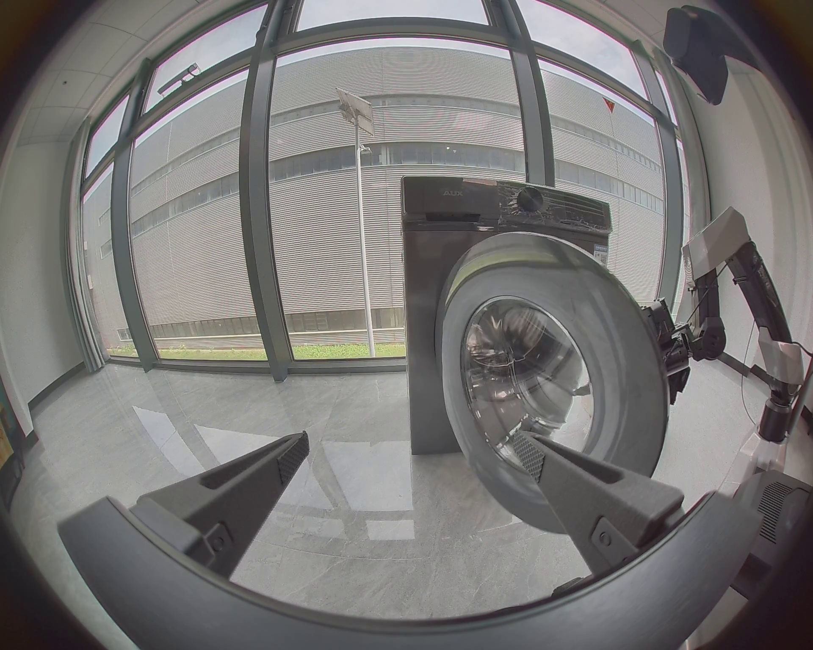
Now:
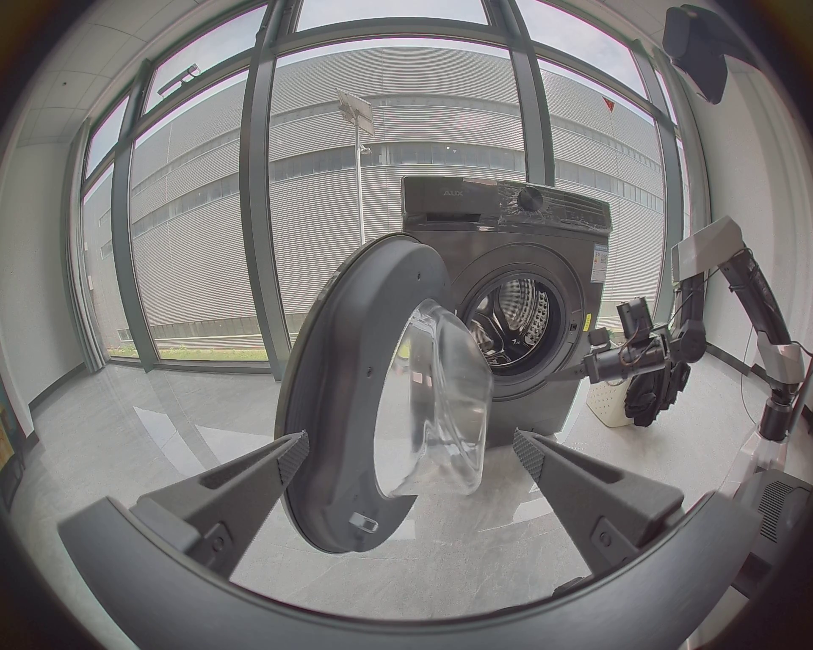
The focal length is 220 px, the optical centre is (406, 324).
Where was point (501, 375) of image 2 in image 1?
[500, 375]
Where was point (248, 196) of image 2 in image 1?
[248, 195]
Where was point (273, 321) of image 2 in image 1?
[273, 321]
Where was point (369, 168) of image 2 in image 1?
[368, 168]
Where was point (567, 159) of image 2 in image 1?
[566, 159]
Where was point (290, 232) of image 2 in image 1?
[288, 232]
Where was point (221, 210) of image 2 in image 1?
[220, 210]
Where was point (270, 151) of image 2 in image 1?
[269, 151]
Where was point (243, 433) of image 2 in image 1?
[243, 433]
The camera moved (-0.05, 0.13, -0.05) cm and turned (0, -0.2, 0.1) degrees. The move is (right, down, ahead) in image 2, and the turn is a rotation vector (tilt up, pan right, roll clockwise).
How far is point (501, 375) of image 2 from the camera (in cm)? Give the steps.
Same point in image 1: (500, 375)
Lens distortion: small
Corrected for the turn = (500, 375) rotated by (0, 0.2, -0.1) degrees = (501, 375)
Shift in x = 501 − 501 = 0 px, too small to triangulate
Estimated depth ≈ 60.6 cm
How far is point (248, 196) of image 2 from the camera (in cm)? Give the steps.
Same point in image 1: (248, 195)
Lens distortion: too large to triangulate
Estimated depth ≈ 82.4 cm
